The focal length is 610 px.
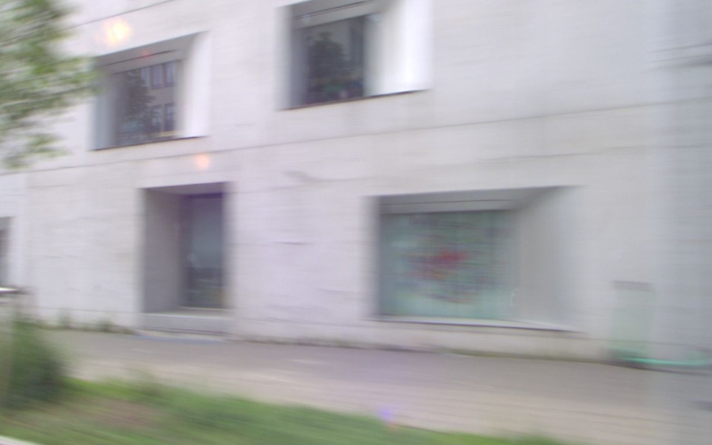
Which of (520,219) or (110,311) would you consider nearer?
(520,219)

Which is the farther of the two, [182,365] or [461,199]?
[461,199]

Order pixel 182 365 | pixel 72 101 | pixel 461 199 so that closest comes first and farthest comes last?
pixel 72 101 → pixel 182 365 → pixel 461 199

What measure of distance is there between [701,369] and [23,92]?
20.8 feet

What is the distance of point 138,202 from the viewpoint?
13.0 metres

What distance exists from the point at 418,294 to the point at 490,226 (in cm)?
169

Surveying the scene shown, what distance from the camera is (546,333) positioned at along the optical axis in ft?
31.5

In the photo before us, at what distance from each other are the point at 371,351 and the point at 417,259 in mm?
1827

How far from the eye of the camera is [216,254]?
46.1ft

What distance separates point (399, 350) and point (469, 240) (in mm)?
2199

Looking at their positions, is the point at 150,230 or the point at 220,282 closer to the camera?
the point at 150,230

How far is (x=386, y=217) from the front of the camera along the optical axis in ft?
37.2

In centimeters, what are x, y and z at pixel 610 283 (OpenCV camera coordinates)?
(366, 86, 932)

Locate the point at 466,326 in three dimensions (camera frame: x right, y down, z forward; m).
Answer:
(1.76, 1.62, 10.06)

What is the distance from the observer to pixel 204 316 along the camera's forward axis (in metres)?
12.3

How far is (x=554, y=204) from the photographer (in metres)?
9.80

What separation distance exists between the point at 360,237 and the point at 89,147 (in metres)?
7.19

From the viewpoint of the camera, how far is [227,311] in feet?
44.9

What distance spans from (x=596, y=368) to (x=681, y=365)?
3.39 ft

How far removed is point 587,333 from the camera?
9386mm

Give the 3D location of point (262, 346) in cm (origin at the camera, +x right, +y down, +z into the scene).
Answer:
(-174, 220, 1104)

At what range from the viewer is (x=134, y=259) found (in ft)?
42.5

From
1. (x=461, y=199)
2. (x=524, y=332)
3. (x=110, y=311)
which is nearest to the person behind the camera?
(x=524, y=332)
